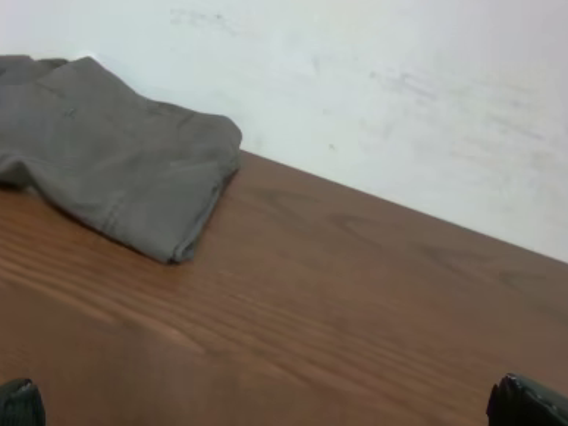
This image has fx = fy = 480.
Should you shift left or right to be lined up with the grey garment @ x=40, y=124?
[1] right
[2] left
[2]
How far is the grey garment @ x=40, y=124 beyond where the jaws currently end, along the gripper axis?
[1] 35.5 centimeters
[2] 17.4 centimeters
[1]
